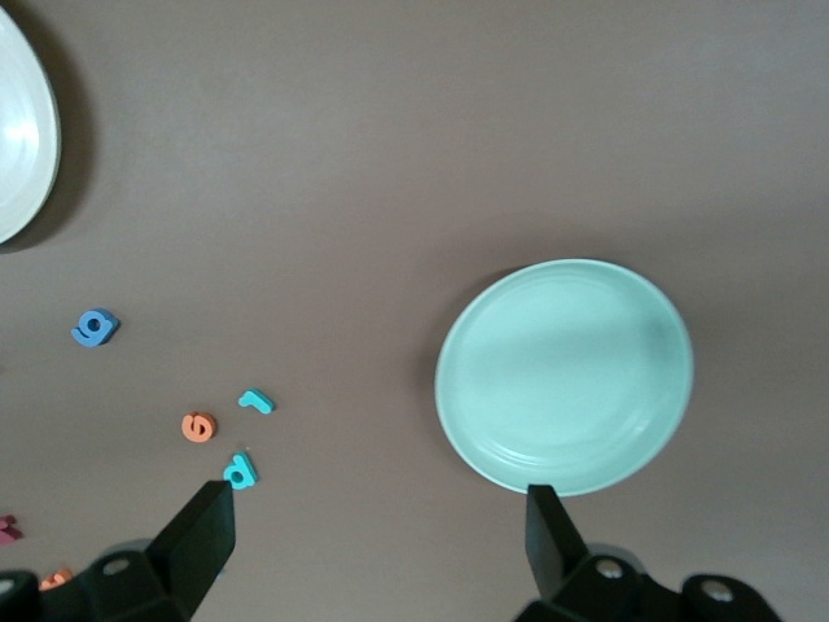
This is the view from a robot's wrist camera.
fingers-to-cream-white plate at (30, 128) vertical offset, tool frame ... Up by 169 millimeters.
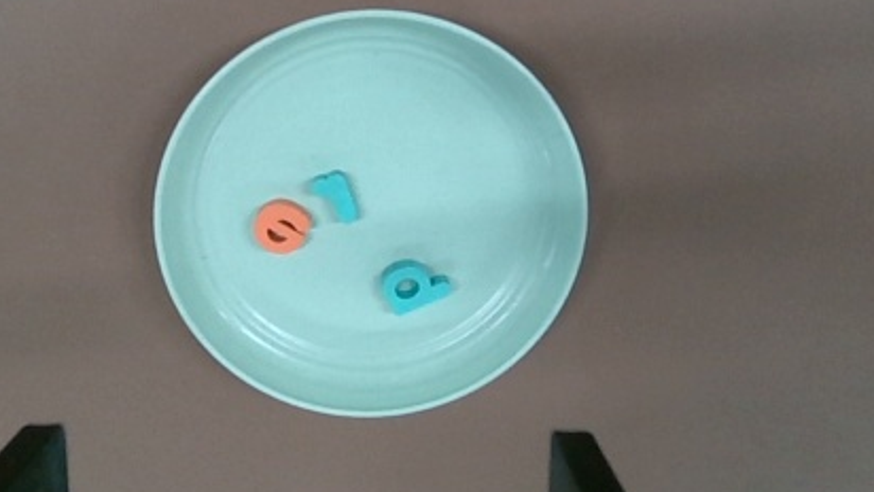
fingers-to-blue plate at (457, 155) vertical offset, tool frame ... Up by 30 millimeters.
